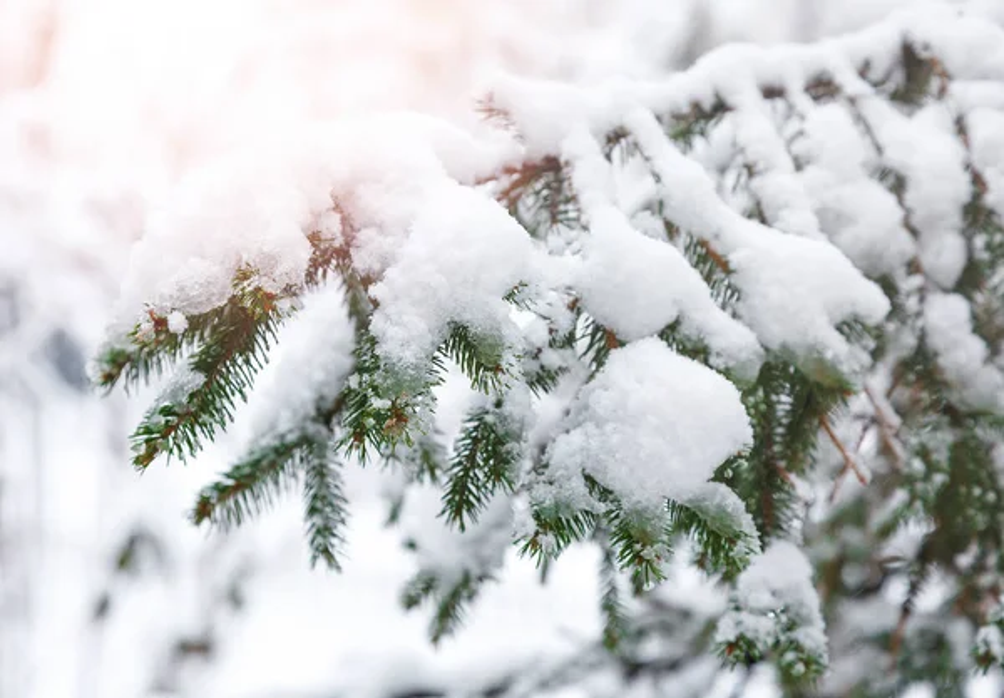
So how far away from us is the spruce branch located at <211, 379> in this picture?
~439 millimetres.
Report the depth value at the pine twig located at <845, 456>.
~511 millimetres.
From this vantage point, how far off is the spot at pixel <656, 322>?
~484 millimetres.
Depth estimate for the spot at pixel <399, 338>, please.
~411 millimetres.
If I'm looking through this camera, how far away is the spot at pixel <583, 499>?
~418 millimetres.
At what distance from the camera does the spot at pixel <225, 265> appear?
~422 millimetres.
